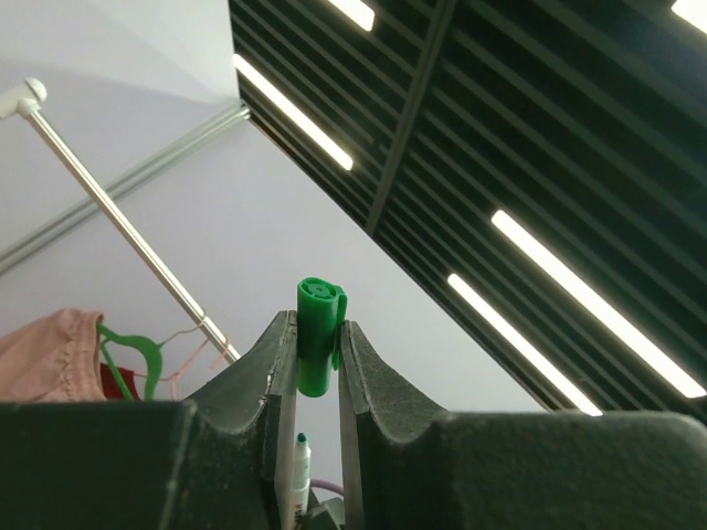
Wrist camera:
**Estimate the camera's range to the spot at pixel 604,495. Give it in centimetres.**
3.1 centimetres

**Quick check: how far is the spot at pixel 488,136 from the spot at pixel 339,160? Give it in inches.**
48.6 inches

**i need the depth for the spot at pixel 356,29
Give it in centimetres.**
235.0 centimetres

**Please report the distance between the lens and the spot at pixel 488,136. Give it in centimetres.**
209.2 centimetres

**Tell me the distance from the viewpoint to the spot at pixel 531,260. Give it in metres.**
2.383 metres

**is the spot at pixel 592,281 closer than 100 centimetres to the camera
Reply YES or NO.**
NO

